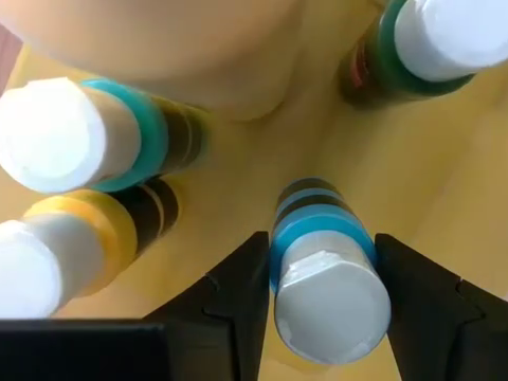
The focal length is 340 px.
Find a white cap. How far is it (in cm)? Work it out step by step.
Position in the image: (331, 308)
Edges: (276, 297), (387, 297)
Span in the image = 387 - 276 = 111 px
True span ≈ 2.4 cm
Distance from the camera = focal length × true span / span in the image = 340 × 2.4 / 111 = 7.4 cm
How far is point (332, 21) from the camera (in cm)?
16.9
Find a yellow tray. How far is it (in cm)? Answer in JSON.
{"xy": [456, 168], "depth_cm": 18.5}
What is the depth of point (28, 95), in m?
0.077
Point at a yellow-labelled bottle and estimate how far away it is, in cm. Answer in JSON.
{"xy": [42, 259], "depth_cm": 8.3}
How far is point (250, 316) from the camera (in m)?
0.074
